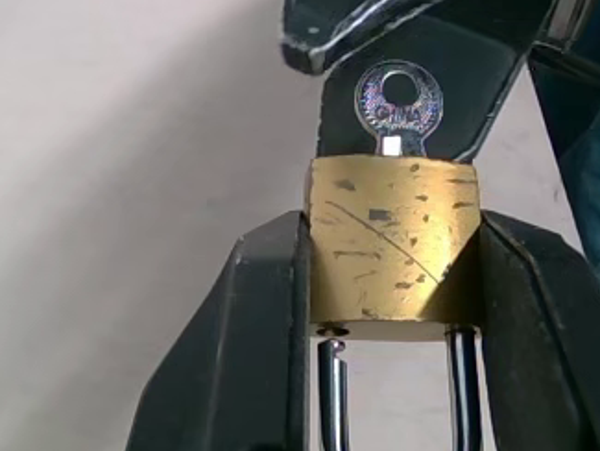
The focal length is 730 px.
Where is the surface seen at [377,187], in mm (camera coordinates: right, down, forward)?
(10, -5, 94)

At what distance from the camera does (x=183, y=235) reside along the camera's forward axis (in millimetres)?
227

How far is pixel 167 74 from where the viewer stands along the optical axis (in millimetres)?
265

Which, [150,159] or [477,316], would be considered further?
[150,159]

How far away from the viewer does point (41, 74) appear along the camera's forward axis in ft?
0.817

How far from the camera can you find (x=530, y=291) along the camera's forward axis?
0.074m

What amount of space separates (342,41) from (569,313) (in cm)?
4.1

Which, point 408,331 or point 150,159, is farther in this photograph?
point 150,159

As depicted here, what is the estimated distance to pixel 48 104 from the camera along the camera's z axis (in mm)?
242

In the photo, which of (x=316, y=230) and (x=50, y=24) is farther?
(x=50, y=24)

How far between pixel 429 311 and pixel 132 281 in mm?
140

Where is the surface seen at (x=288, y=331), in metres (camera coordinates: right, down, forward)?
(-0.001, 0.010, 0.070)

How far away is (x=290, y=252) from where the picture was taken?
83mm

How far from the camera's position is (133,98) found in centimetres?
25.4

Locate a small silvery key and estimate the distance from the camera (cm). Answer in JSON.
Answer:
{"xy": [394, 102], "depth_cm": 10.1}

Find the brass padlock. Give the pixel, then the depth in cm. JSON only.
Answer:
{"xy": [390, 241], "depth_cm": 9.1}

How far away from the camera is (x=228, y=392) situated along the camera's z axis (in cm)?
6.5

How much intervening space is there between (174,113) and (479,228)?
0.179 m

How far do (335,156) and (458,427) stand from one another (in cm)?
3.9
